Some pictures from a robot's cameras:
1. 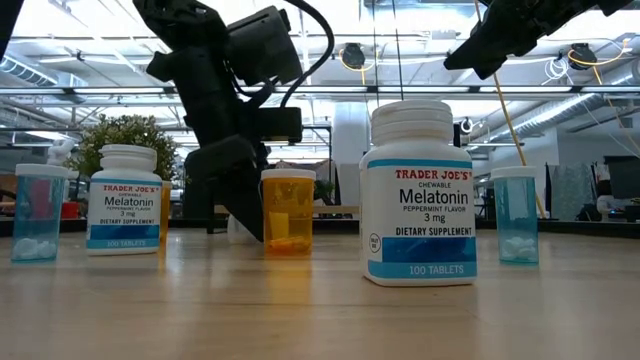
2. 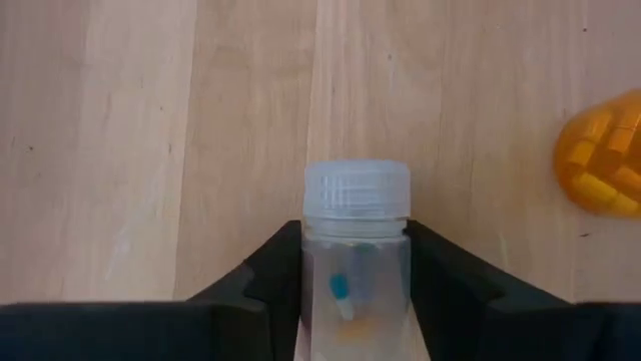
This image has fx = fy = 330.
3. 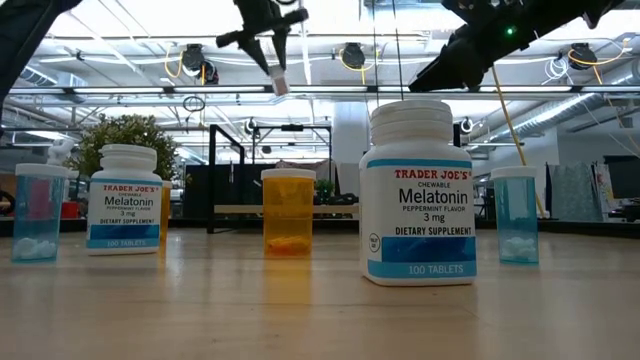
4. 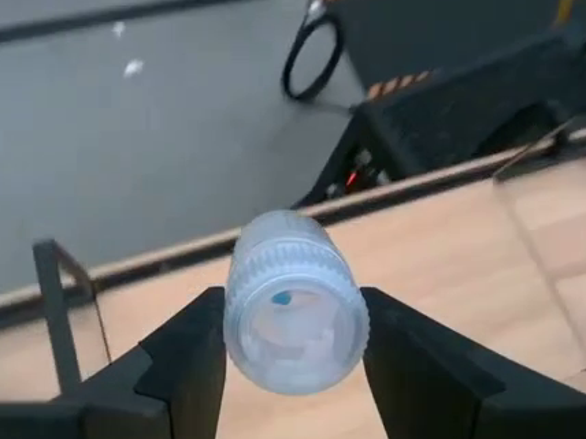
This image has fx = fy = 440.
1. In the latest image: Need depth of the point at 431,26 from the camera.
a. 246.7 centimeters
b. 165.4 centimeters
b
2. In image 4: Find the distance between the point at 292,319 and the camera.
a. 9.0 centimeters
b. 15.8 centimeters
a
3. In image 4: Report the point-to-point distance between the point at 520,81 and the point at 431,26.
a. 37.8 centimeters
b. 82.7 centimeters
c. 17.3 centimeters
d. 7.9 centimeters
b
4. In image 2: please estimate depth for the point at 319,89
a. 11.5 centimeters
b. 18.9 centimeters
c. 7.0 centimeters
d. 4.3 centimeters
a
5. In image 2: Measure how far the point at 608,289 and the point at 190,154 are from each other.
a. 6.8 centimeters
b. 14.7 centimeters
b
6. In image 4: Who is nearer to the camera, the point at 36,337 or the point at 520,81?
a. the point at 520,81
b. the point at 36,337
b
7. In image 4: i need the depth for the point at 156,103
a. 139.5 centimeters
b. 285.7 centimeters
a
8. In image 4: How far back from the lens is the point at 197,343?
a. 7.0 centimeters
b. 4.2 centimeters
a
